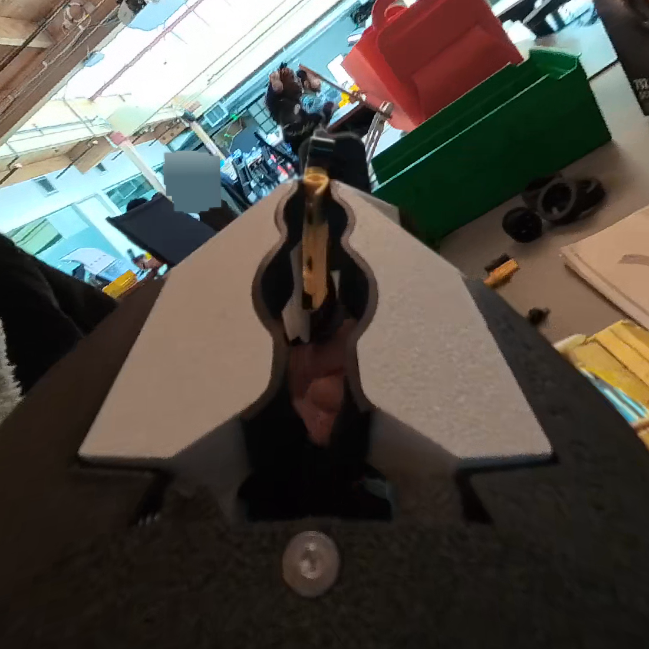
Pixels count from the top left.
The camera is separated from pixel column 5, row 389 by 36 centimeters.
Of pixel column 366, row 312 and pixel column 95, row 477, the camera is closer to pixel column 95, row 477.
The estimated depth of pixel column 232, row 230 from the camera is 11 centimeters.
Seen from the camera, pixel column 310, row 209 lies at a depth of 14 centimeters.
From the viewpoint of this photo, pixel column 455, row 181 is 53 centimeters away.
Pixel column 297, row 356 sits 26 centimeters from the camera.
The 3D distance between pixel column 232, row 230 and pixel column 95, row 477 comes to 6 centimeters.
